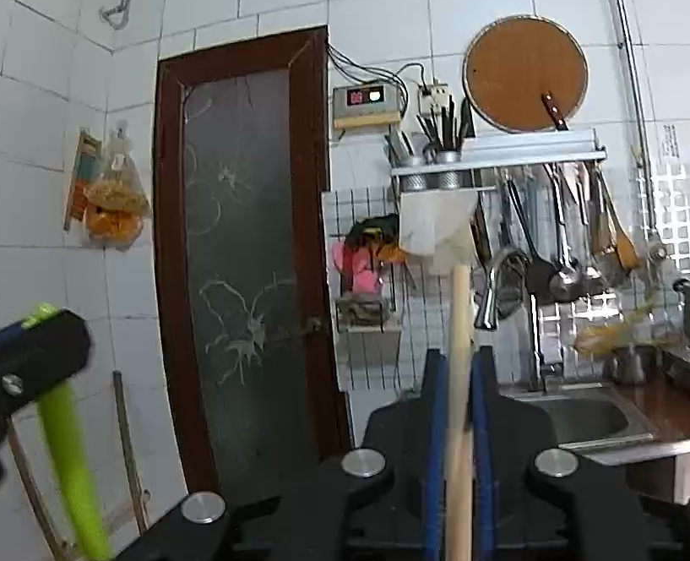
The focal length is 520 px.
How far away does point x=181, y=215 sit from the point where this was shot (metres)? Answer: 1.72 m
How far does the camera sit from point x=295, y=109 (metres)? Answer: 1.58 m
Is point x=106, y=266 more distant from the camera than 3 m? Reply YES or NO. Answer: NO
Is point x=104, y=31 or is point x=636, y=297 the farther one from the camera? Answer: point x=104, y=31
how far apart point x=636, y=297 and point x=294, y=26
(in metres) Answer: 1.37 m
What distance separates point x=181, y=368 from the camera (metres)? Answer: 1.75 m
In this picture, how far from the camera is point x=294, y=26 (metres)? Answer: 1.58 m
